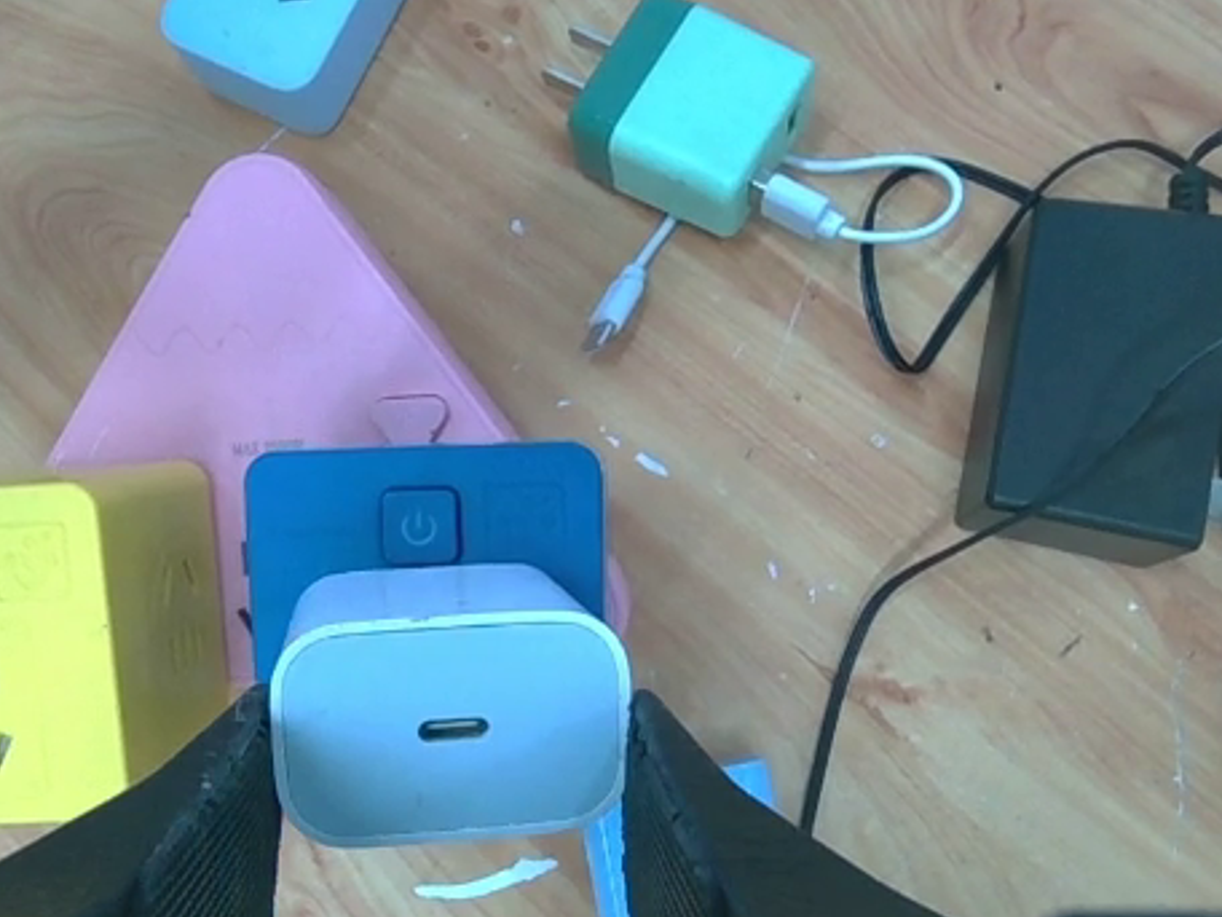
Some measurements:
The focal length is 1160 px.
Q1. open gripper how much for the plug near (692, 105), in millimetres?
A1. 48

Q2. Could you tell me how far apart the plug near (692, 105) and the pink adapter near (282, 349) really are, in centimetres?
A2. 10.8

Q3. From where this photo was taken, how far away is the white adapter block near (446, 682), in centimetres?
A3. 13.6

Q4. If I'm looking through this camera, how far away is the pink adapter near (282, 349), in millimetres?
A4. 248

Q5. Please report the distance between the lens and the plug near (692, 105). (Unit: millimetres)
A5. 261

